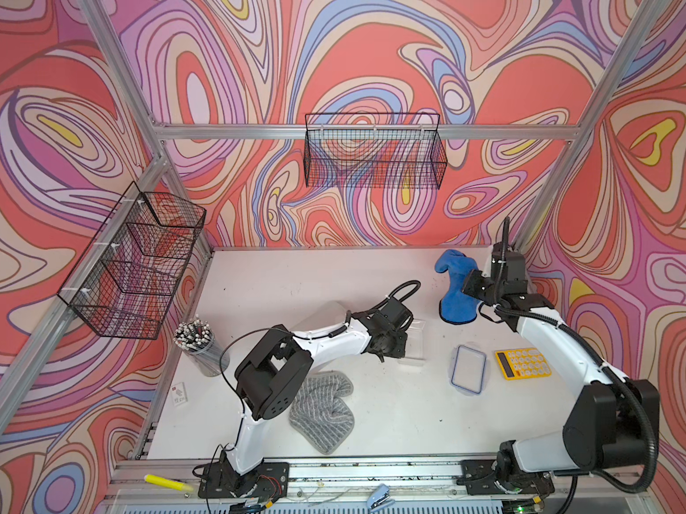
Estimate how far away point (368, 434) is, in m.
0.817
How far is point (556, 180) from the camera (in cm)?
101.3
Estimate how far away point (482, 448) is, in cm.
80.8
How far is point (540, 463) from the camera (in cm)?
58.1
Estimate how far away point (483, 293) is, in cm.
74.2
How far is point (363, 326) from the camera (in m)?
0.664
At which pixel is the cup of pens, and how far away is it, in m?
(199, 337), 0.785 m
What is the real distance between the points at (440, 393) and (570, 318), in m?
0.469
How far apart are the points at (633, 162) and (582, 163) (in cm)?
17.5
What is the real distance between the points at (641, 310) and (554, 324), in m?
0.359
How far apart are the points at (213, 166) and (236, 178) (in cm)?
7.4
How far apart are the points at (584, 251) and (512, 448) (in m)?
0.591
